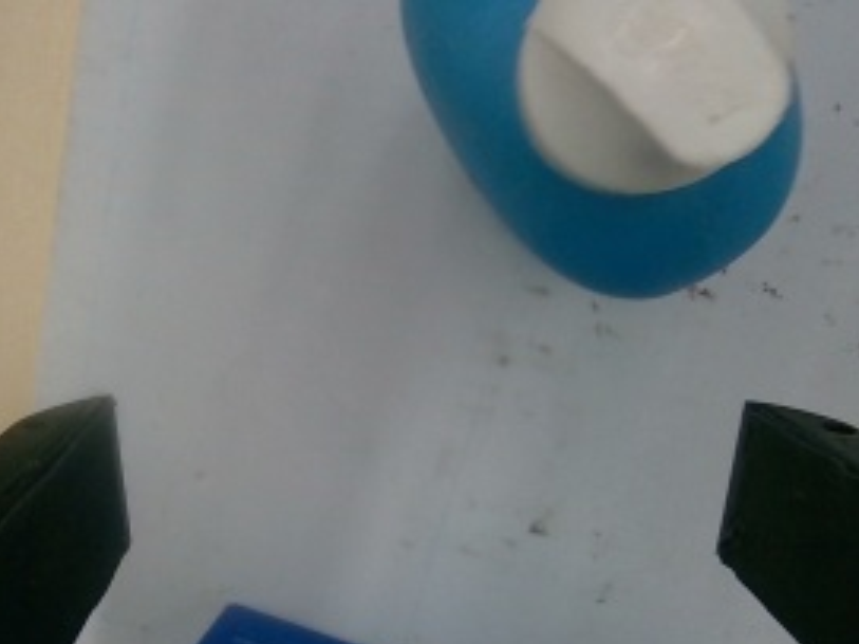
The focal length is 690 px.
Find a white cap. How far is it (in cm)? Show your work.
Pixel: (651, 74)
Endpoints: (521, 96), (787, 96)
Size in the image = 787 - 521 = 266 px
True size ≈ 3.0 cm
Depth = focal length * true size / size in the image = 690 * 3.0 / 266 = 7.8 cm
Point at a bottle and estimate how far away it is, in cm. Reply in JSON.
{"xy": [616, 103], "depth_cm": 7.9}
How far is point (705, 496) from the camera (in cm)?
28.2
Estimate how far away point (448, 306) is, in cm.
28.6
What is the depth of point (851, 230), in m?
0.251
